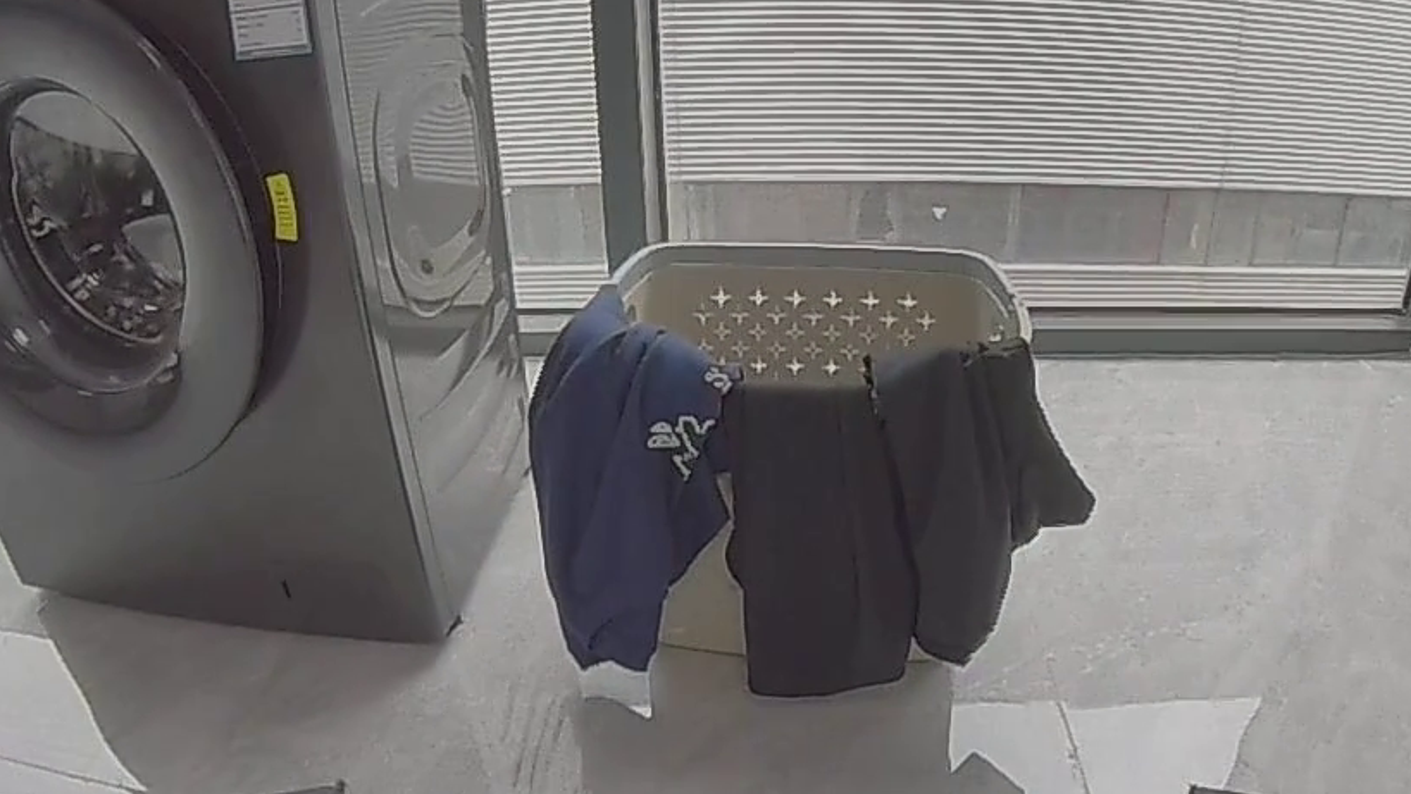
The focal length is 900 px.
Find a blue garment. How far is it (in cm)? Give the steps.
Location: (629, 400)
Edges: (533, 473), (717, 484)
Span in pixels = √((717 − 533)² + (484 − 473)²) = 184 px
Real span ≈ 15.7 cm
Distance = focal length × real span ÷ span in pixels = 900 × 15.7 ÷ 184 = 76.8 cm
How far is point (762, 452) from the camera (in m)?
0.726
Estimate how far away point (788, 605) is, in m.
0.758
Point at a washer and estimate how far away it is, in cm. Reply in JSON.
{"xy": [159, 33], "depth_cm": 60.8}
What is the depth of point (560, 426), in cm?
74.2
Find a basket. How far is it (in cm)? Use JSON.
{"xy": [767, 309], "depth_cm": 97.1}
